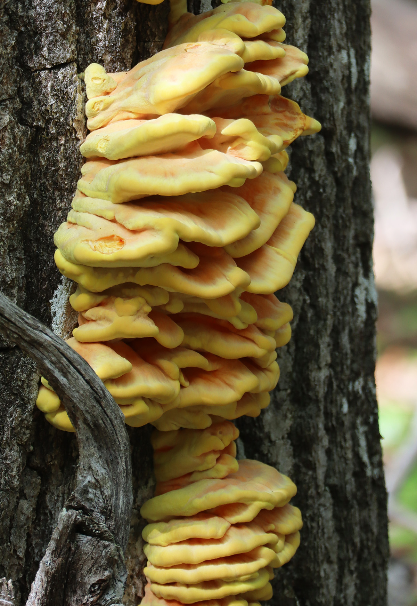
<question>What's the span of the orange mushroom cap at (161, 84) along its longest direction?
A: 5.3 centimeters B: 14.0 centimeters C: 3.3 centimeters D: 8.6 centimeters</question>
<answer>B: 14.0 centimeters</answer>
